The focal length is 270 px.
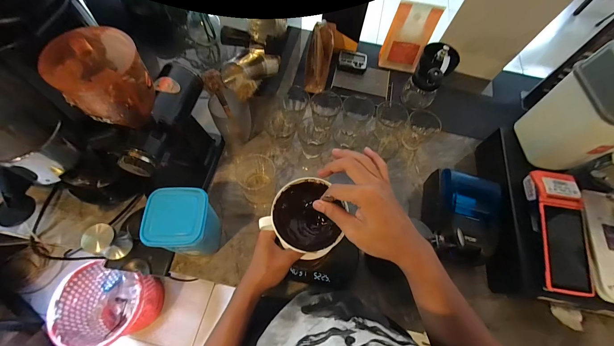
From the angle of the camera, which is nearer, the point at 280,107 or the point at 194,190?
the point at 194,190

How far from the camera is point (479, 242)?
0.544 metres

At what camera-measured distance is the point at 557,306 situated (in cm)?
54.9

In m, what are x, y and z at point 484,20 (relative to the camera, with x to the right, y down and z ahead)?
(0.489, -0.420, 0.740)

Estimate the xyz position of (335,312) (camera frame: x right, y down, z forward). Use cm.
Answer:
(3.5, 17.3, 33.2)

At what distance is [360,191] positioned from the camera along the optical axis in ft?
1.025

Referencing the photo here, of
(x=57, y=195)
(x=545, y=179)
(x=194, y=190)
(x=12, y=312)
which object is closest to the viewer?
(x=194, y=190)

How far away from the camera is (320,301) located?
39.2cm

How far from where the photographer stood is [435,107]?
913 millimetres

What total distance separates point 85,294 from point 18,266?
1.705 feet

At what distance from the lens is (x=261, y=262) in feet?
1.429

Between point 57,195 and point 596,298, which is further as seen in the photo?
point 57,195

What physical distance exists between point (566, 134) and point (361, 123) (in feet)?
1.255

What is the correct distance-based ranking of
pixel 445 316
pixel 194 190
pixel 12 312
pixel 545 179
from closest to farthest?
pixel 445 316
pixel 194 190
pixel 545 179
pixel 12 312

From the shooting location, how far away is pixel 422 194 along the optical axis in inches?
25.56

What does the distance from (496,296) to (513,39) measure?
0.640 metres

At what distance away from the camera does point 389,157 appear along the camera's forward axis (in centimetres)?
68.7

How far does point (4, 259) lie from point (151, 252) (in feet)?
4.658

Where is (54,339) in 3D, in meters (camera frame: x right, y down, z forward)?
(-0.924, 0.609, 0.984)

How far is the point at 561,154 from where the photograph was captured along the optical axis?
0.520m

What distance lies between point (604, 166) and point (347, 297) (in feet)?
1.972

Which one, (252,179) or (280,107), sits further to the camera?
(280,107)

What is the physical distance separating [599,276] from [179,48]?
1157 millimetres
